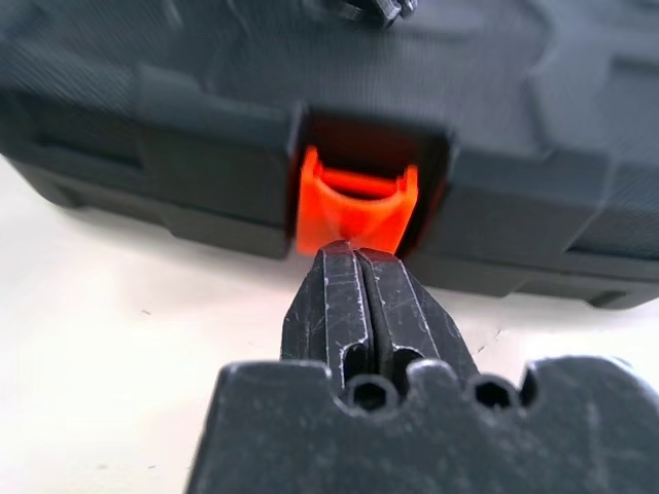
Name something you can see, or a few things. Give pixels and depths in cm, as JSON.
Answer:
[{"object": "orange latch", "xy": [357, 212], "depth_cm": 8.8}]

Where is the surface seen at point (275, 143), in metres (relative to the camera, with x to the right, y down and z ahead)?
(-0.011, -0.022, 0.091)

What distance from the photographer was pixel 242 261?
5.39 inches

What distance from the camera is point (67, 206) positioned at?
0.462 ft

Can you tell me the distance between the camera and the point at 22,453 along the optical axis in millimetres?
102

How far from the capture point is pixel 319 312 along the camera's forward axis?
0.068 m

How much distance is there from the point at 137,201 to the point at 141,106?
3.6 cm

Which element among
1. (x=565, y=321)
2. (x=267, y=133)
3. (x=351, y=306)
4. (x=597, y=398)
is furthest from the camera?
(x=565, y=321)

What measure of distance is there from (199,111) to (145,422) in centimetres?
8.3

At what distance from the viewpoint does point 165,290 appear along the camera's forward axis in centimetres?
13.0

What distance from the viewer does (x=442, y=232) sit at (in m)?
0.102

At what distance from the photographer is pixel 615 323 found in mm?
140

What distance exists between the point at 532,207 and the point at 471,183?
1.6cm

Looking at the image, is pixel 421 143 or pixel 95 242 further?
pixel 95 242

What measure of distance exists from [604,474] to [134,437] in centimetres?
10.8

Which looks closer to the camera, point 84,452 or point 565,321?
point 84,452

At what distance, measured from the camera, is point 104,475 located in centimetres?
10.1

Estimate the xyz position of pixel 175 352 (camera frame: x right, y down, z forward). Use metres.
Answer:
(-0.044, 0.032, 0.120)
